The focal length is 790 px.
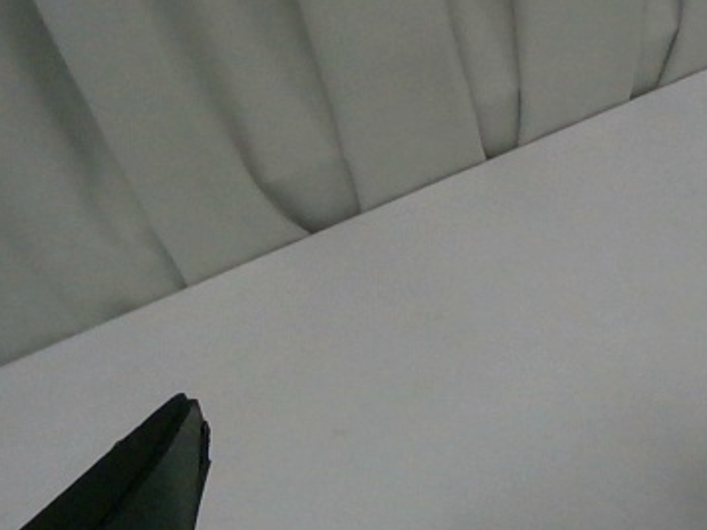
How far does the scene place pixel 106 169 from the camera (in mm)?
478

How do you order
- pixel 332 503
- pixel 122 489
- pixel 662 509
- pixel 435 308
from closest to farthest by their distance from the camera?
pixel 122 489 → pixel 662 509 → pixel 332 503 → pixel 435 308

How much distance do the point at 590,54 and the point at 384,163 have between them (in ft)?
0.525

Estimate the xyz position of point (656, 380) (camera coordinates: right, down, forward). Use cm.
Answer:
(15.2, 5.8, 38.6)

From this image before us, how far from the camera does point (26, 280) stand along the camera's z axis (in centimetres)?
50.5

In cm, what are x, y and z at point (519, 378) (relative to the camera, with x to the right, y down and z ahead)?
(8.7, 5.9, 41.2)

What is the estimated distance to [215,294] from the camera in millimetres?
541

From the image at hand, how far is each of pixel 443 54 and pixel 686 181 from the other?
176 mm

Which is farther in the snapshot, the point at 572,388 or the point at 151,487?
the point at 572,388

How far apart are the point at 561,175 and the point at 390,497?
0.854 feet

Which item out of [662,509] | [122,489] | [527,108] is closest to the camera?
[122,489]

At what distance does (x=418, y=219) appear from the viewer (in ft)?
1.769

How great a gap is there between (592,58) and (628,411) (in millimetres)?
263

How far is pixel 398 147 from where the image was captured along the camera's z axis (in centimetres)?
52.1

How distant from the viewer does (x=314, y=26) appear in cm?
44.1

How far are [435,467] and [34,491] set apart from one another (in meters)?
0.225

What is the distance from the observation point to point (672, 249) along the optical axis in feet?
1.476

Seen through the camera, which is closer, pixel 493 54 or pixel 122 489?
pixel 122 489

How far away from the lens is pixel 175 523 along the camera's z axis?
94 millimetres

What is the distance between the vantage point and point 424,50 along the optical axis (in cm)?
47.2

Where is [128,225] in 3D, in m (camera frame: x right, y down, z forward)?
(-0.139, -0.025, 0.505)

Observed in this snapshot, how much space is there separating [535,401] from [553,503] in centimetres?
5.9

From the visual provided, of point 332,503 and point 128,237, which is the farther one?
point 128,237
